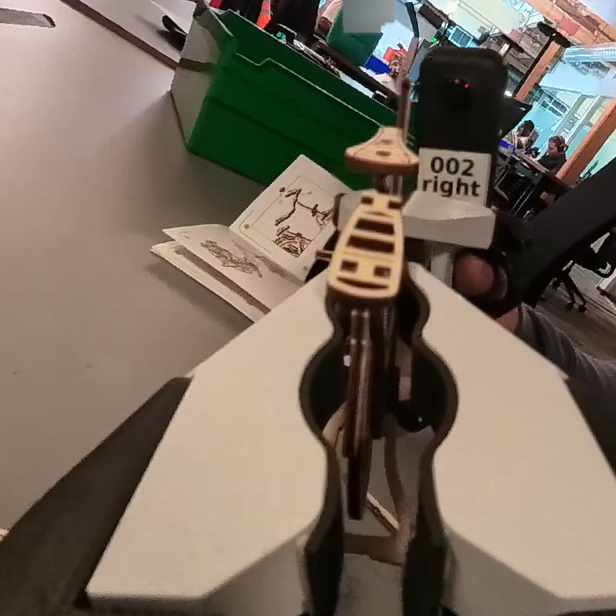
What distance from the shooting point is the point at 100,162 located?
0.41 meters

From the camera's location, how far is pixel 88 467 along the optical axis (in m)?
0.08

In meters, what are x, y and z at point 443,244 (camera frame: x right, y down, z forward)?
(0.050, -0.023, 0.203)

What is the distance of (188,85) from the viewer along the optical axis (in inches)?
22.73

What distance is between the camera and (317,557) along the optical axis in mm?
70

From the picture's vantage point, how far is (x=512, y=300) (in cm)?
27.1

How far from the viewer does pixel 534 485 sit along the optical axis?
0.07 meters

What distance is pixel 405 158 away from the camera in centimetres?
13.0

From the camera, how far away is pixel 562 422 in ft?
0.27

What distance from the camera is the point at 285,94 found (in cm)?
50.5
